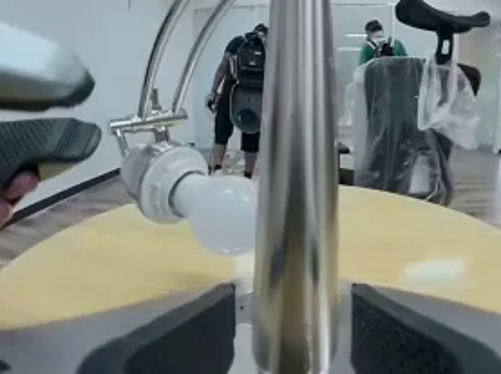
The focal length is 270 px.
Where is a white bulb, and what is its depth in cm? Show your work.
Location: (217, 206)
Edge pixels: (211, 249), (216, 175)
Apparent size = sqrt((216 - 211)^2 + (249 - 175)^2) = 74 px
True size: about 4.3 cm
Distance from the camera = focal length * true size / apparent size = 270 * 4.3 / 74 = 15.7 cm
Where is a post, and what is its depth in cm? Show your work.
Location: (297, 280)
Edge pixels: (262, 172), (336, 174)
Apparent size = sqrt((336 - 262)^2 + (174 - 172)^2) = 74 px
True size: about 2.9 cm
Distance from the camera = focal length * true size / apparent size = 270 * 2.9 / 74 = 10.6 cm
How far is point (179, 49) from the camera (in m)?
4.189
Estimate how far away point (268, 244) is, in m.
0.107
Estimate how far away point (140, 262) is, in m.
0.250
